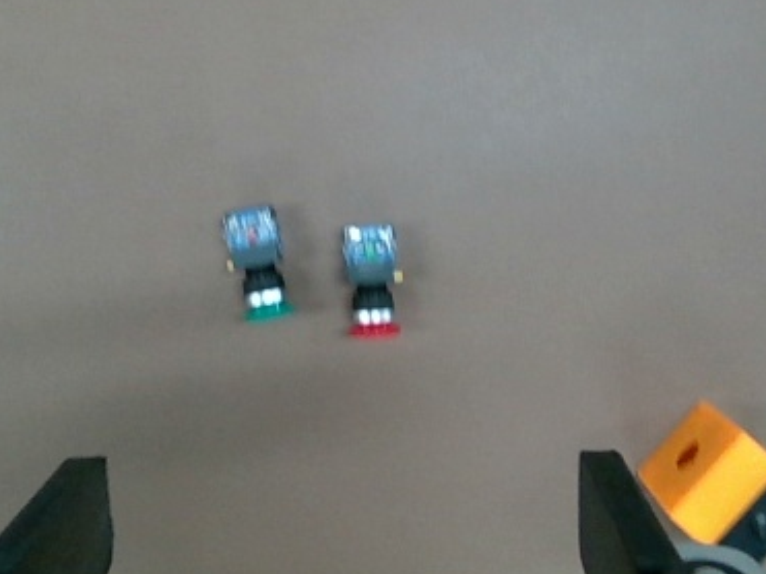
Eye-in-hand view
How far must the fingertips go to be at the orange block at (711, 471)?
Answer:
41.5 centimetres.
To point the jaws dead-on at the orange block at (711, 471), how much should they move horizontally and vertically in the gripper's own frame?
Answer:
21.2 centimetres right, 16.4 centimetres down.
